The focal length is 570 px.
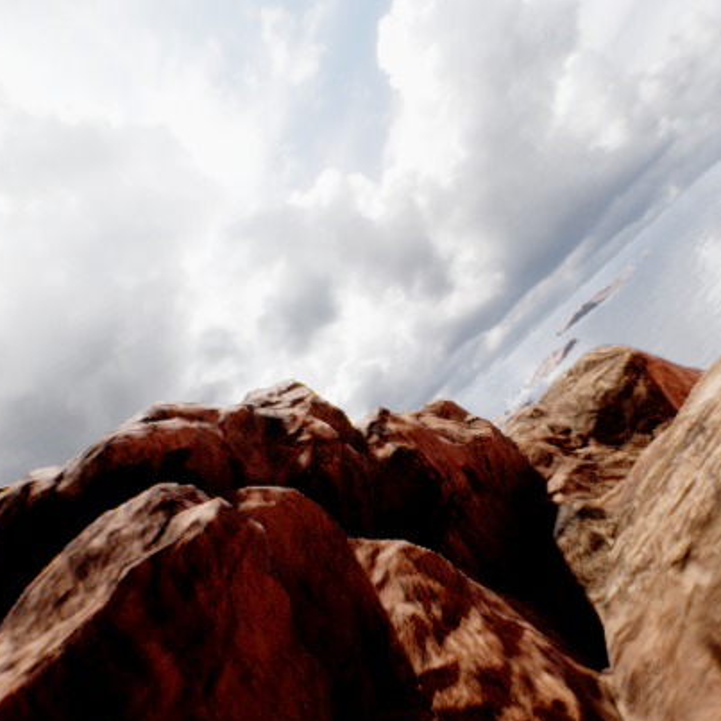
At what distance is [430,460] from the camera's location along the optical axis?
17298 millimetres

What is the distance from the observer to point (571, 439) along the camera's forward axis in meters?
22.6

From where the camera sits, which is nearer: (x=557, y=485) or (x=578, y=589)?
(x=578, y=589)

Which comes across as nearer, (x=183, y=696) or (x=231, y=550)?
(x=183, y=696)

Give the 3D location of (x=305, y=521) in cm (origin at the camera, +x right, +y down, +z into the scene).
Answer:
(-112, 348, 1202)

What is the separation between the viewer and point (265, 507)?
11.5 m

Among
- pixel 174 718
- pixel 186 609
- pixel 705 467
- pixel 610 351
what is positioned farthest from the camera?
pixel 610 351

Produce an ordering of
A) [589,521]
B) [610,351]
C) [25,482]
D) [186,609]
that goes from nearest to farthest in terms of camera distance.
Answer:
[186,609] → [25,482] → [589,521] → [610,351]

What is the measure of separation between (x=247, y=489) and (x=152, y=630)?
193 inches

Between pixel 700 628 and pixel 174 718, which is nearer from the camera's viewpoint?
pixel 174 718

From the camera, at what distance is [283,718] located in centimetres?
724

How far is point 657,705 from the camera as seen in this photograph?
8.54 metres

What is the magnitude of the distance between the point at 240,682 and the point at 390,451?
1016 centimetres

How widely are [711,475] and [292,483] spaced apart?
9.65 metres

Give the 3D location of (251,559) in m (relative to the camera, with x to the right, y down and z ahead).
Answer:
(-1.60, 3.04, 8.57)

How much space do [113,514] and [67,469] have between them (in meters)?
2.66

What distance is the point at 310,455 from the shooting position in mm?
15399

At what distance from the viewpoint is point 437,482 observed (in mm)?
16943

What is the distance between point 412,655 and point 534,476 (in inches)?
487

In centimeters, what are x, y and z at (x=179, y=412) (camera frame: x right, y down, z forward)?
(-412, 134, 1399)

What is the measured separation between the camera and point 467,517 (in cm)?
1646

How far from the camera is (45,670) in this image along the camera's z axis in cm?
605

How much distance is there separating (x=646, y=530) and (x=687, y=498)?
62.1 inches
